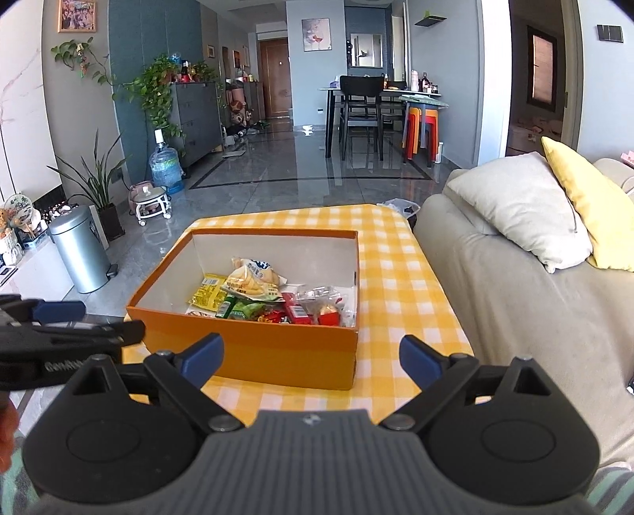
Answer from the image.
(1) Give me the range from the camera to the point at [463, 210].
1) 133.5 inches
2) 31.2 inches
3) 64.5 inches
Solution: 2
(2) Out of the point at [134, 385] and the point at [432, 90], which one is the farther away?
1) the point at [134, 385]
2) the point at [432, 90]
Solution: 2
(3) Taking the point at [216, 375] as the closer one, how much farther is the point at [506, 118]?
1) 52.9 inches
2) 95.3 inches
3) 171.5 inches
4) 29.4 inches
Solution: 1
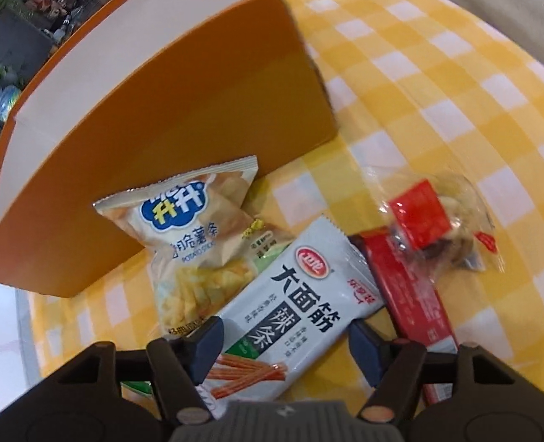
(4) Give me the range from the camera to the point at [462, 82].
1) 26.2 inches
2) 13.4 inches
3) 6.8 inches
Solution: 3
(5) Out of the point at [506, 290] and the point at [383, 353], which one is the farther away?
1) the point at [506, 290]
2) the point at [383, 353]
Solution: 1
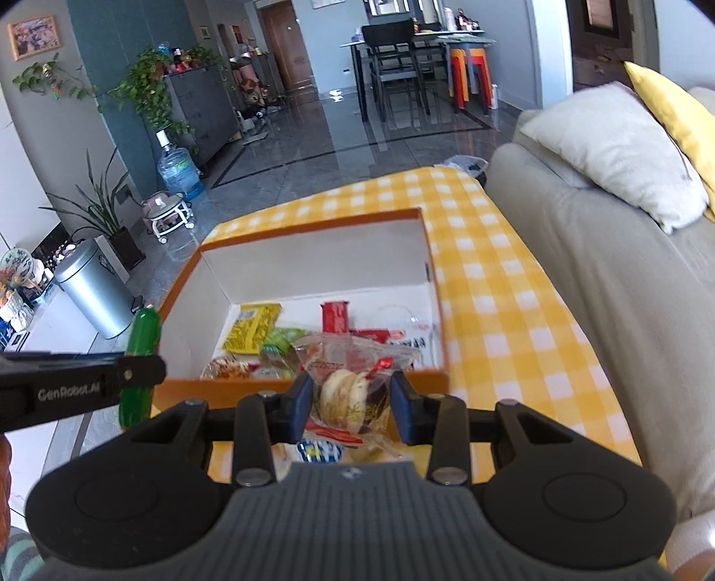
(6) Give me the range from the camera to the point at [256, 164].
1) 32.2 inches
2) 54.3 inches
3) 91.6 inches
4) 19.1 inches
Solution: 3
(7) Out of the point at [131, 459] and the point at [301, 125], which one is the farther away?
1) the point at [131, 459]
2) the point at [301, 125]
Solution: 2
